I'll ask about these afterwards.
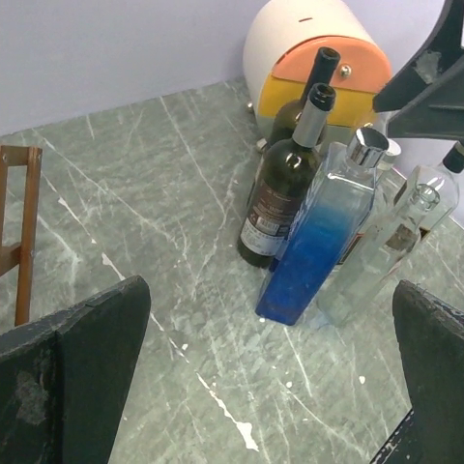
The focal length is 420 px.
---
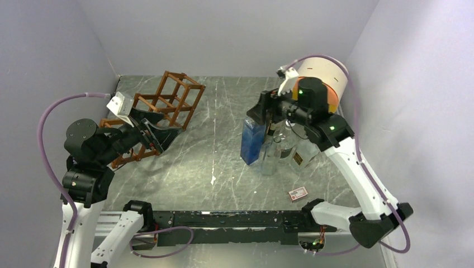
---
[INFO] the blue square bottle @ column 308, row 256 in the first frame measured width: 6 cm
